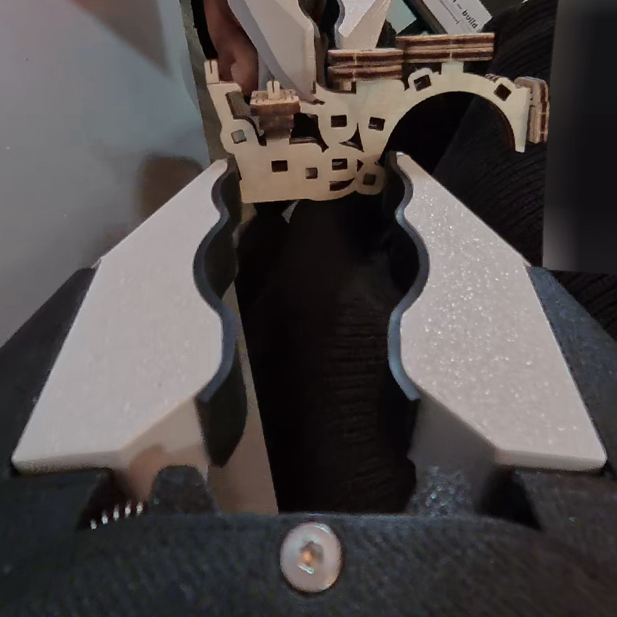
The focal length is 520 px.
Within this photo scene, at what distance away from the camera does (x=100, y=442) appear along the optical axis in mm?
69

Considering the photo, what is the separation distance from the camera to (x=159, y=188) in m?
0.239

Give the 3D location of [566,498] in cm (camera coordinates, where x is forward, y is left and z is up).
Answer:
(6.4, -3.0, -2.1)

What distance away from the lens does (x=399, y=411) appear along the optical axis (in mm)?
79

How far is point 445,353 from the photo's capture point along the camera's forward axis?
0.258ft

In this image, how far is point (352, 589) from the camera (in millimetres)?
54

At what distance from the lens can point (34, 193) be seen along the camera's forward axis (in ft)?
0.571

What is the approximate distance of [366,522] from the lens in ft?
0.192

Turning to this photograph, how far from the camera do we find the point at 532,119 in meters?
0.128

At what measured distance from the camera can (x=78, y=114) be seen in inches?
8.44
